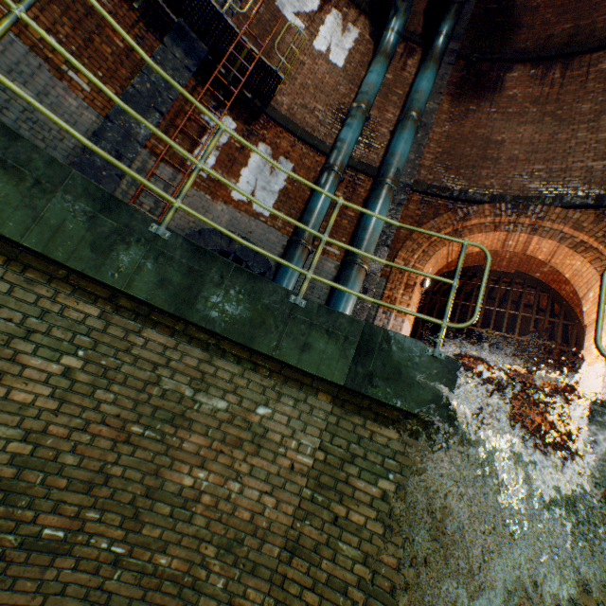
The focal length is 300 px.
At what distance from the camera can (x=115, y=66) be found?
5.39 meters

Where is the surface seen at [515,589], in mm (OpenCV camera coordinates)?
(1674, 2256, 2387)

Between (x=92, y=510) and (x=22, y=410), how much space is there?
1036 mm

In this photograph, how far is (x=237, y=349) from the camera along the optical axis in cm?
319

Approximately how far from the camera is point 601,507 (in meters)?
2.37

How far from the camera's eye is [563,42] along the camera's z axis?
827 cm

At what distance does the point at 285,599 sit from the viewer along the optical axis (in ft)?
8.86

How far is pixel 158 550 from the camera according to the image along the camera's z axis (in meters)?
2.70

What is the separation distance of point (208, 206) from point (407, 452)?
5750mm

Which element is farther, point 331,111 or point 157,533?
point 331,111

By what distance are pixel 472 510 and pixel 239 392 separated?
2.38 meters

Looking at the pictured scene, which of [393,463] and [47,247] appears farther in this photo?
[393,463]

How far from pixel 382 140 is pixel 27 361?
337 inches

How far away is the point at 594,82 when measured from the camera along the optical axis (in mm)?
7406

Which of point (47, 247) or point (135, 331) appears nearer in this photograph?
point (47, 247)

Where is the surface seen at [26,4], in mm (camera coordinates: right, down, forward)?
(-1889, -2037, 2066)

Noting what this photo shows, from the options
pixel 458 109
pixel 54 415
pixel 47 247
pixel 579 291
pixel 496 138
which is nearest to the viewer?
pixel 47 247

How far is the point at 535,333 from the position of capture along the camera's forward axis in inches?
411

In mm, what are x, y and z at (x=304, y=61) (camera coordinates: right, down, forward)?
(37, -6266, 7848)

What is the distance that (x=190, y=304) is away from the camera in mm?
2783

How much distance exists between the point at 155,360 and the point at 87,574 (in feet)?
5.92

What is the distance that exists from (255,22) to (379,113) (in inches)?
146

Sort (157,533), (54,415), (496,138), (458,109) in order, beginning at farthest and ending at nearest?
1. (458,109)
2. (496,138)
3. (157,533)
4. (54,415)
